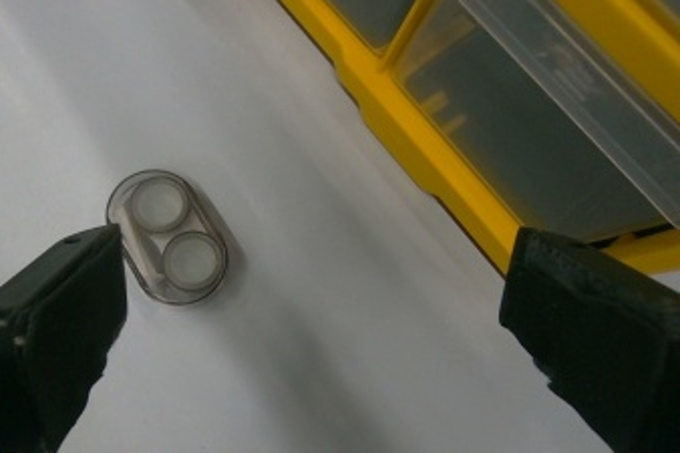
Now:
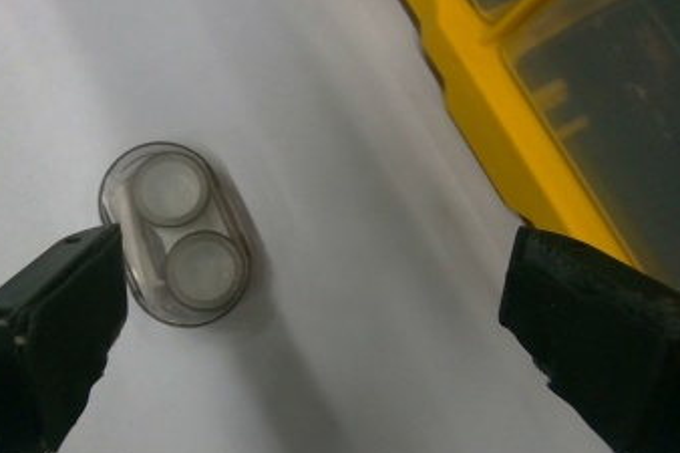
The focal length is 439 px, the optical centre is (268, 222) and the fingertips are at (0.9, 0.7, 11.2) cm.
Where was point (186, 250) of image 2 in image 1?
[176, 248]
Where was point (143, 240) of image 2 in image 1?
[142, 245]
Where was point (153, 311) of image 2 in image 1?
[155, 294]
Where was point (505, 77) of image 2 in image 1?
[399, 94]
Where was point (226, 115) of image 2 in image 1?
[197, 147]
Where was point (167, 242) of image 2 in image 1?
[161, 245]
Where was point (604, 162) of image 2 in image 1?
[479, 145]
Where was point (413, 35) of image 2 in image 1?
[332, 73]
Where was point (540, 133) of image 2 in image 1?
[431, 131]
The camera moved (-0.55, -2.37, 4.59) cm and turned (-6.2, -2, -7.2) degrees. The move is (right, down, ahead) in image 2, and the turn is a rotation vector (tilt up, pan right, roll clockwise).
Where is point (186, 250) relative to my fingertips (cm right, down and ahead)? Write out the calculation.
Same point in image 1: (176, 248)
Lens distortion: small
With the camera's turn undone = (176, 248) rotated by (6.2, 2, 7.2) degrees = (192, 190)
Disparity in y = 190 − 250 = -60 px
Pixels from centre = 190 − 222 = -32 px
Depth = (focal length × move down − pixels from centre × move ahead) ÷ disparity = (439 × (-2.37) − (-32) × 4.59) ÷ (-60) = (-1040.43 − (-146.88)) ÷ (-60) = -893.55 ÷ (-60) = 14.9 cm
Right of the camera = (x − centre x) × depth ÷ focal length = (186 − 268) × 14.9 ÷ 439 = -2.8 cm
Down from the camera = (y − centre y) × depth ÷ focal length = (250 − 222) × 14.9 ÷ 439 = 1.0 cm
From the fingertips = (right, down, depth) − fingertips = (-2.8, 1.0, 14.9) − (0.9, 0.7, 11.2) = (-3.7, 0.3, 3.7) cm
Is that point where the fingertips would close? no
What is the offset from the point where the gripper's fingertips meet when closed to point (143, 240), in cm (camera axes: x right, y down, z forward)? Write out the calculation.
Same point in image 1: (142, 245)
Lens distortion: small
With the camera's turn undone = (142, 245) rotated by (6.2, 2, 7.2) degrees = (159, 183)
Disparity in y = 183 − 240 = -57 px
Pixels from centre = 183 − 222 = -39 px
Depth = (focal length × move down − pixels from centre × move ahead) ÷ disparity = (439 × (-2.37) − (-39) × 4.59) ÷ (-57) = (-1040.43 − (-179.01)) ÷ (-57) = -861.42 ÷ (-57) = 15.1 cm
Right of the camera = (x − centre x) × depth ÷ focal length = (143 − 268) × 15.1 ÷ 439 = -4.3 cm
Down from the camera = (y − centre y) × depth ÷ focal length = (240 − 222) × 15.1 ÷ 439 = 0.6 cm
From the fingertips = (right, down, depth) − fingertips = (-4.3, 0.6, 15.1) − (0.9, 0.7, 11.2) = (-5.2, -0.1, 3.9) cm
Is that point where the fingertips would close? no
